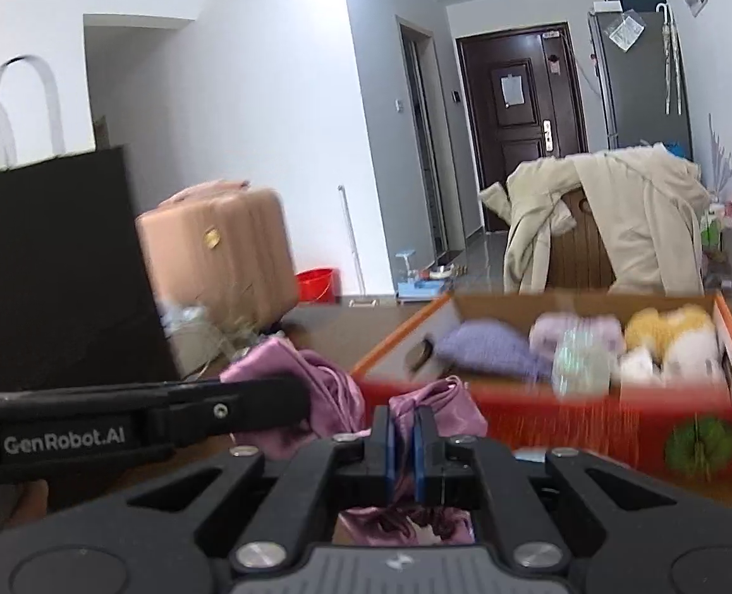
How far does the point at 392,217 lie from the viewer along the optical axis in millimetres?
3119

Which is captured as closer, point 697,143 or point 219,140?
point 697,143

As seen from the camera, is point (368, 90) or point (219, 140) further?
point (219, 140)

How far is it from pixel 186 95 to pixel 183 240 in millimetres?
3289

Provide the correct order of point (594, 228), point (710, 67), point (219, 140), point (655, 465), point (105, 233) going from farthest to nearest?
point (219, 140)
point (710, 67)
point (594, 228)
point (105, 233)
point (655, 465)

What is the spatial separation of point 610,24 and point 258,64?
93.35 inches

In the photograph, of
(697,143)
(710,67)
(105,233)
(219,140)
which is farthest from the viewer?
(219,140)

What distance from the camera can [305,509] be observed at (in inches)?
2.73

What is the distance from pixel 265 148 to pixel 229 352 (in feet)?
9.19

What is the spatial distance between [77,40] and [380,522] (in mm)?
3357

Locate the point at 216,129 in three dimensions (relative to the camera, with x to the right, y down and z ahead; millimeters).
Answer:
(-1161, -1281, 3324)

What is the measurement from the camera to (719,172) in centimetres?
170.7

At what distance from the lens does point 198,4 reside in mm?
3034

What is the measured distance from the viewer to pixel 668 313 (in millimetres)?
429

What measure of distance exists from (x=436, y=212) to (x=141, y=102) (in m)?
2.84

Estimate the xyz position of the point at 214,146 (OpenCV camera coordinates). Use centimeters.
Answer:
(-118.5, -115.8, 338.8)

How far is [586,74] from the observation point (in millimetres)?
3801

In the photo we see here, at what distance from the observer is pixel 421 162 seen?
143.70 inches

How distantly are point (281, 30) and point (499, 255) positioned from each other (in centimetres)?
251.0

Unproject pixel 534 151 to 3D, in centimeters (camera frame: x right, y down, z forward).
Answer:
(167.3, -147.9, 436.0)

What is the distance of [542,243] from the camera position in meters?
1.10

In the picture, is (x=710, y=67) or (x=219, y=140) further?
(x=219, y=140)

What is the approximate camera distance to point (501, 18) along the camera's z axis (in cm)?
397.3
